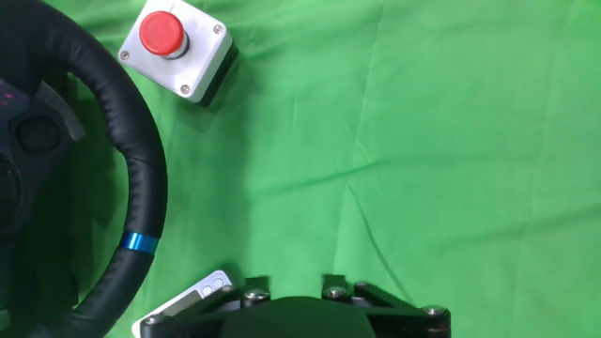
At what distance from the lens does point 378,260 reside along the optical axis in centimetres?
42.6

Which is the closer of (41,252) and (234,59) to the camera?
(41,252)

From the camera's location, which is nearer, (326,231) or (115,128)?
(115,128)

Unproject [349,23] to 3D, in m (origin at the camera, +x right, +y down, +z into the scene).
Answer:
(0.047, -0.143, 0.429)

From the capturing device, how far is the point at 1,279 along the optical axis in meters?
0.279

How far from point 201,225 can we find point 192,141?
0.085 metres

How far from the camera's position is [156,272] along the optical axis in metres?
0.426

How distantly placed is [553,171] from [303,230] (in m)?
0.257

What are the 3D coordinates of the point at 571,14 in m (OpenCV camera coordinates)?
(0.271, -0.152, 0.430)

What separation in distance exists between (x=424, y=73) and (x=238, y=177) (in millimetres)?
216

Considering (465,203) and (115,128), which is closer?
(115,128)

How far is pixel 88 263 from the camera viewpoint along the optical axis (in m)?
0.423

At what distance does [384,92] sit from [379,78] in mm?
15

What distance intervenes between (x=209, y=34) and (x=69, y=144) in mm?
141

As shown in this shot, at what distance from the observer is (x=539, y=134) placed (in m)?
0.428

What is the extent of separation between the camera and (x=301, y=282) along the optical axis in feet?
1.396

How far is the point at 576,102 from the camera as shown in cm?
42.9

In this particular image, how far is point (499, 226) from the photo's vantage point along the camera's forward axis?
1.398 feet

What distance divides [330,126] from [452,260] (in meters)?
0.181

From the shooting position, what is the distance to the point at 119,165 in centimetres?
42.4

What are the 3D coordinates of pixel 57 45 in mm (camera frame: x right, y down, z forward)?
(-171, -83, 296)
